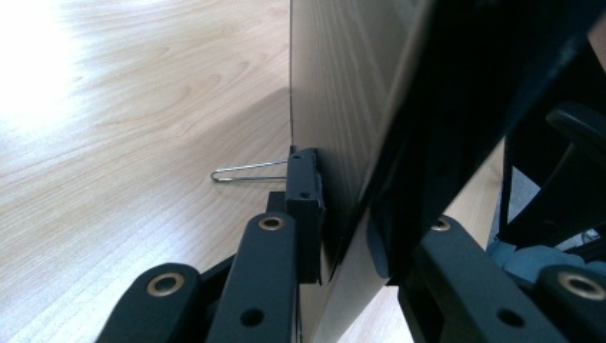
The camera sees the spot at (27, 192) at a depth of 21 cm.
The camera depth at the spot at (355, 107) is 7 cm.
The range from the camera to the spot at (190, 325) is 6 cm.
In this image, the depth of the spot at (153, 95) is roughly 30 cm.
Looking at the spot at (326, 233) and the spot at (25, 65), the camera sits closer to the spot at (326, 233).
distance from the spot at (153, 95) to the spot at (326, 233) is roughly 28 cm
Looking through the camera, the spot at (372, 266) is about 8 cm away.
